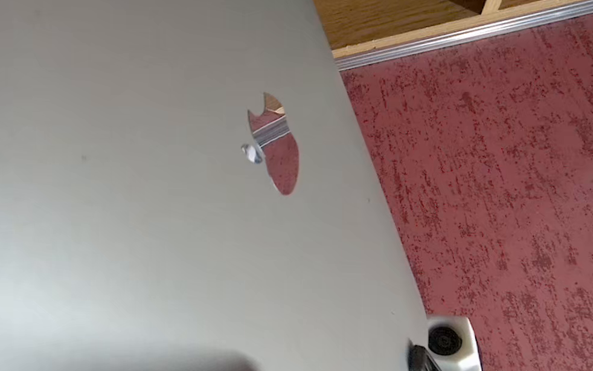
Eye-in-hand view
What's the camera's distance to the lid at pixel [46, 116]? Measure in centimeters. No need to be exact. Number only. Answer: 5
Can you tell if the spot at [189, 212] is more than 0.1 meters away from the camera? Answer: no
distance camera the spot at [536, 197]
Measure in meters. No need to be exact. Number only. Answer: 0.79
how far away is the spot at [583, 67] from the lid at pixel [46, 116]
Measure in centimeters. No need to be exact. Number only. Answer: 98
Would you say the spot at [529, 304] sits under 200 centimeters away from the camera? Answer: yes
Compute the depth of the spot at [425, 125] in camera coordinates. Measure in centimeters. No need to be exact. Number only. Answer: 86
